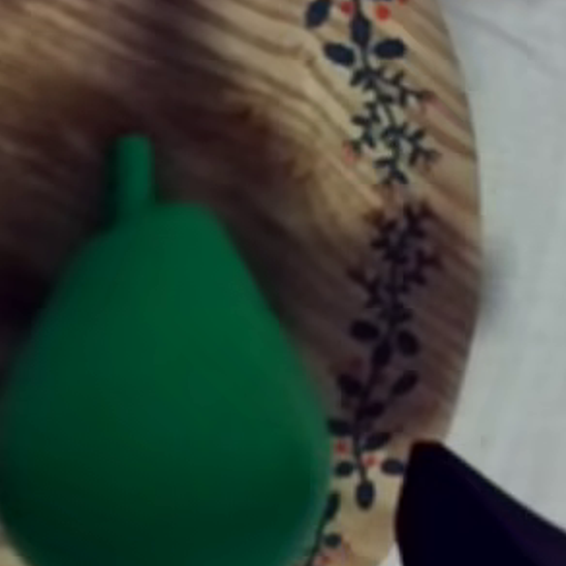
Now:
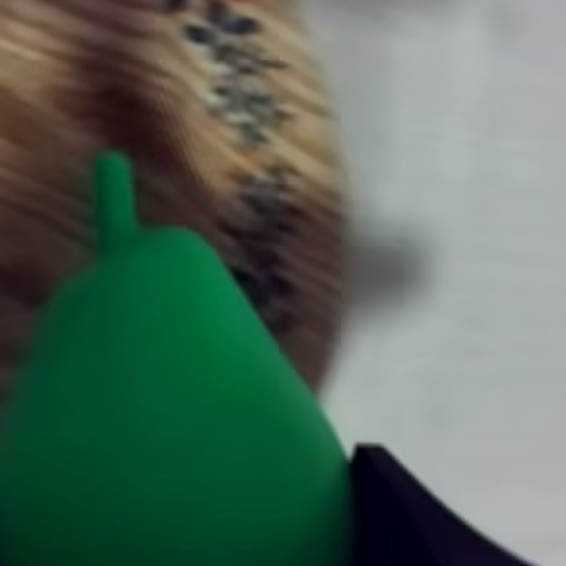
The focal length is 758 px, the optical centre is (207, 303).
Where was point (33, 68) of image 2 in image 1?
[151, 79]
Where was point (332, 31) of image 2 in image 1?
[477, 60]
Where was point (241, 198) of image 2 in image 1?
[377, 245]
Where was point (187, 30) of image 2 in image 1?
[327, 48]
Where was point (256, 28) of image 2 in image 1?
[402, 51]
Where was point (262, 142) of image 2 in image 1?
[403, 183]
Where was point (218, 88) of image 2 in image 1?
[358, 117]
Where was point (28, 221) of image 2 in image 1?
hidden
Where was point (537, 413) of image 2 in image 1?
out of view
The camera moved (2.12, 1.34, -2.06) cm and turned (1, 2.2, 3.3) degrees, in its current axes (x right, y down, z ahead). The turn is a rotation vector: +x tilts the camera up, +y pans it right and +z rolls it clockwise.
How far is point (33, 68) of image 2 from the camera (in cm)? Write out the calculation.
Same point in image 1: (151, 79)
Lens distortion: too large to triangulate
Depth by eye ≈ 16.8 cm
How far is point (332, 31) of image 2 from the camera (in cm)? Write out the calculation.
Same point in image 1: (477, 60)
Lens distortion: too large to triangulate
Depth by eye ≈ 18.7 cm
